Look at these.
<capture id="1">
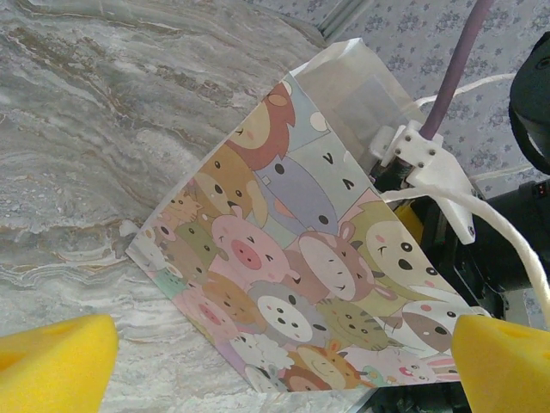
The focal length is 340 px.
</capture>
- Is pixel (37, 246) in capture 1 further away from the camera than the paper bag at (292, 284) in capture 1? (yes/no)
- yes
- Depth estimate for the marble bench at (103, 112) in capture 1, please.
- 38.5 cm
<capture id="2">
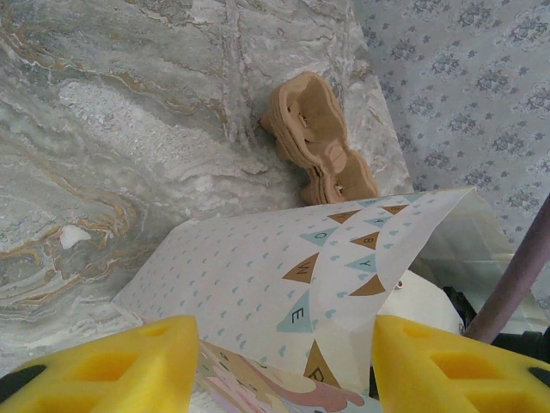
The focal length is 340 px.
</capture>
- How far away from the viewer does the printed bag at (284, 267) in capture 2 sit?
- 16.6 cm
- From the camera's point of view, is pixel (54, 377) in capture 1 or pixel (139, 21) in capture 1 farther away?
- pixel (139, 21) in capture 1
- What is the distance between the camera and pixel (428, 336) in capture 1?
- 19.3 cm
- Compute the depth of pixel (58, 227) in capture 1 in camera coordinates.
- 31.0 cm
